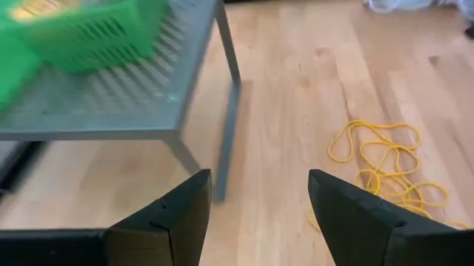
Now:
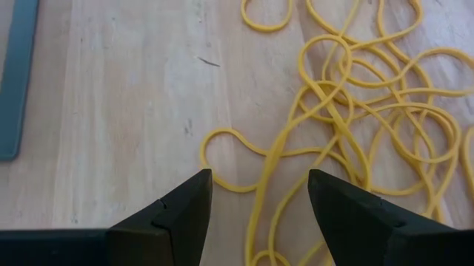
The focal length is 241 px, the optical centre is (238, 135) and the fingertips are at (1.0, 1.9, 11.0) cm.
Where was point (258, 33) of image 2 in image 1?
[336, 162]
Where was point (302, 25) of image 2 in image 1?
[358, 161]
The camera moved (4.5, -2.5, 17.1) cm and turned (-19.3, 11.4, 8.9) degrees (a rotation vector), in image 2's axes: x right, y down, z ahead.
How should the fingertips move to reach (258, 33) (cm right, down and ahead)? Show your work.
In image 1: (336, 162)
Lens distortion: small
Without the rotation = (336, 162) rotated by (19.3, -11.4, -8.9) degrees = (282, 69)
Parallax in y = 69 − 33 = 36 px
Pixels from centre = 69 − 135 = -66 px
Depth = (focal length × move down − pixels from centre × move ahead) / parallax = (241 × (-2.5) − (-66) × 17.1) / 36 = (-602.5 − (-1128.6)) / 36 = 526.1 / 36 = 14.6 cm
Right of the camera = (x − centre x) × depth / focal length = (258 − 238) × 14.6 / 241 = 1.2 cm
Down from the camera = (y − centre y) × depth / focal length = (33 − 135) × 14.6 / 241 = -6.2 cm
From the fingertips = (right, down, depth) − fingertips = (1.2, -6.2, 14.6) − (1.0, 1.9, 11.0) = (0.2, -8.1, 3.6) cm
Would closing now pinch that exact spot? no
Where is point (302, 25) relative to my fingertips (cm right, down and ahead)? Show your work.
In image 1: (358, 161)
Lens distortion: too large to triangulate
Depth ≈ 13.7 cm
Right of the camera = (x − centre x) × depth / focal length = (302 − 238) × 13.7 / 241 = 3.6 cm
Down from the camera = (y − centre y) × depth / focal length = (25 − 135) × 13.7 / 241 = -6.3 cm
From the fingertips = (right, down, depth) − fingertips = (3.6, -6.3, 13.7) − (1.0, 1.9, 11.0) = (2.6, -8.2, 2.7) cm
Would closing now pinch that exact spot? no
